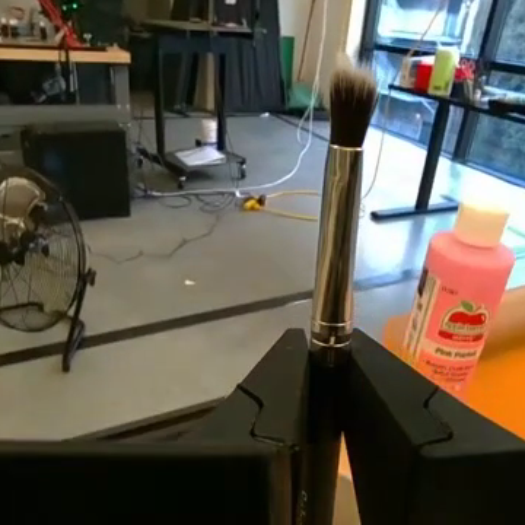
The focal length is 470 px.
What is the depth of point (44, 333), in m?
1.706
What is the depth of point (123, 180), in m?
2.565
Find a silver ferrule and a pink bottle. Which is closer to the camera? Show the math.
Silver ferrule: pixel (331, 318), depth: about 8.9 cm
Pink bottle: pixel (470, 261), depth: about 27.4 cm
Depths: 8.9 < 27.4
Answer: silver ferrule
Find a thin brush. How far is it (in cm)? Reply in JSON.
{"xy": [353, 82], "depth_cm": 7.9}
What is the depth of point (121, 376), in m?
1.550
